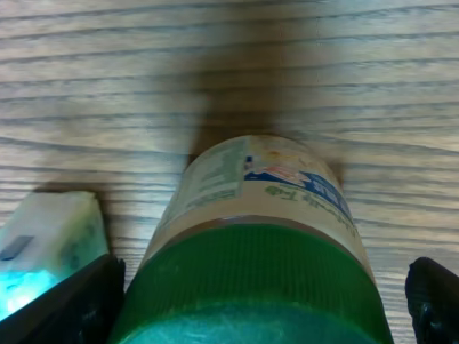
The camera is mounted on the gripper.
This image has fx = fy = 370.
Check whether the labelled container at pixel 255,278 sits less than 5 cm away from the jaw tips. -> Yes.
